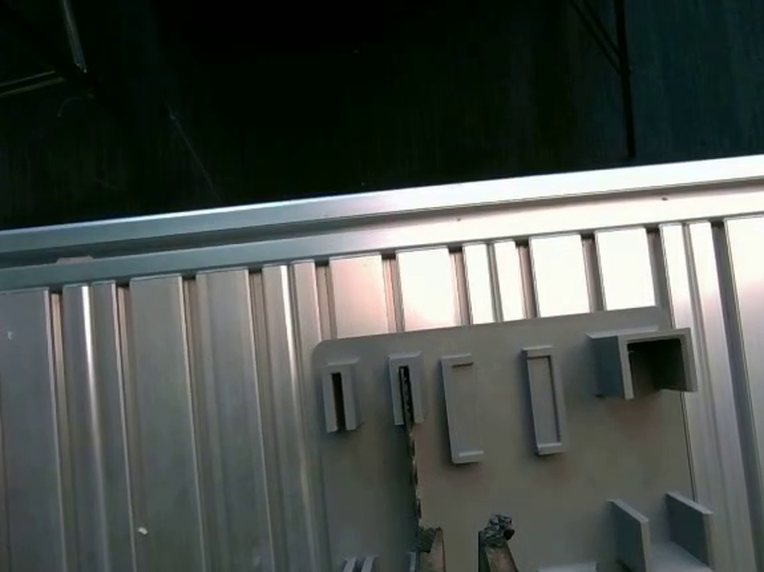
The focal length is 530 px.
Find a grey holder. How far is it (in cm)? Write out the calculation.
Location: (678, 560)
Endpoints: (615, 546), (710, 533)
Size in the image = √((710 - 615)² + (546 - 533)²) = 96 px
Physical size ≈ 5.0 cm
Depth = focal length × physical size / size in the image = 530 × 5.0 / 96 = 27.6 cm
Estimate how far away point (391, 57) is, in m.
1.14
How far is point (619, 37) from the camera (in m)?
1.04
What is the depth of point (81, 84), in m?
1.10
